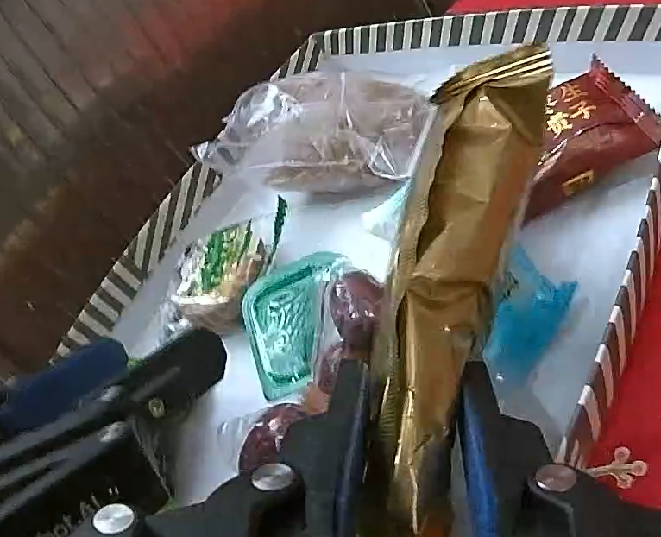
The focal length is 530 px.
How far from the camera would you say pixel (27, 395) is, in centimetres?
16.2 cm.
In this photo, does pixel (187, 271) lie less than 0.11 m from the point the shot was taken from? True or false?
False.
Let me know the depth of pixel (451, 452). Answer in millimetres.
100 mm.
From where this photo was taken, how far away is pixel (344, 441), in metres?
0.093 m.
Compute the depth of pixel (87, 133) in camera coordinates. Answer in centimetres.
41.0 cm.
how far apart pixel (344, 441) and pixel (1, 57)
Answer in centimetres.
41.3 cm.
